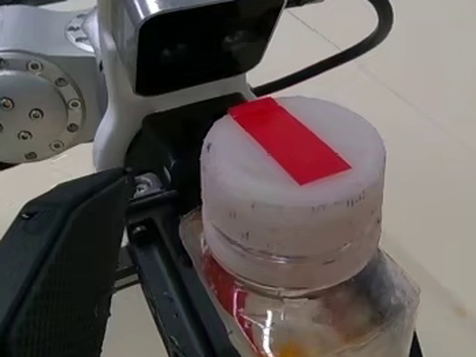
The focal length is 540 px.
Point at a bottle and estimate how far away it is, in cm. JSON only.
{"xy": [316, 307], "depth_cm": 11.7}
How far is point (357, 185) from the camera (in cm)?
10.6
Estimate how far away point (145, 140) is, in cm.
17.5
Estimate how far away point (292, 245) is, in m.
0.107
